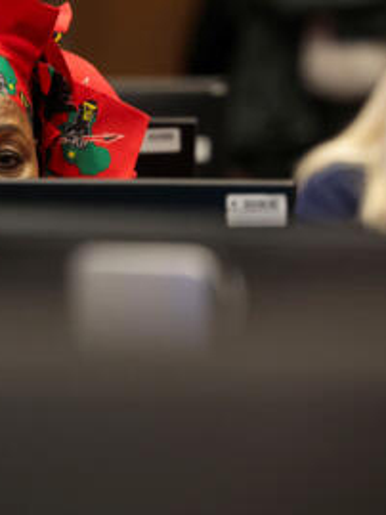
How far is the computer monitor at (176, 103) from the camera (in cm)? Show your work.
Endpoints: (114, 87), (229, 88)
Actual size ≈ 12.1 cm
Size in the image = sqrt((229 - 114)^2 + (88 - 87)^2) = 115 px
Focal length ≈ 3330 px
Depth = focal length * actual size / size in the image = 3330 * 12.1 / 115 = 350.4 cm
